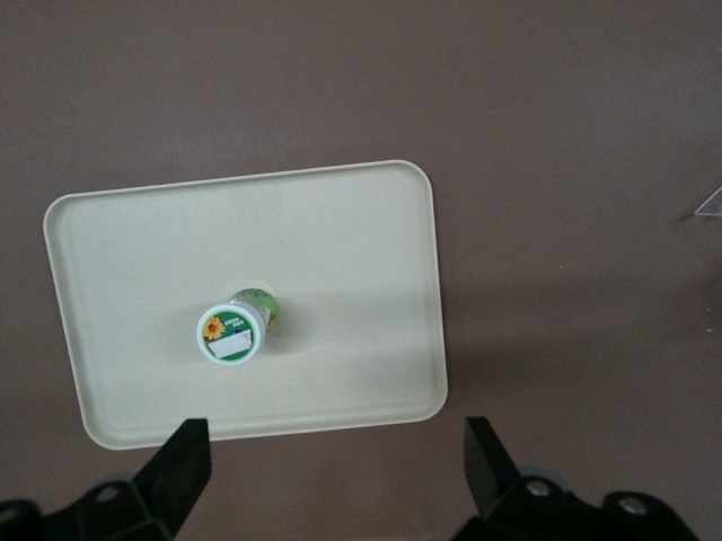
To put the tray located at 351,237 where the gum is, should it go right or left in the photo? Left.
Moving the gum toward the tray located at 351,237: up or down, as seen in the picture? Up.
For grasp planning: is the width of the tray located at 351,237 less than 16 cm? (yes/no) No.
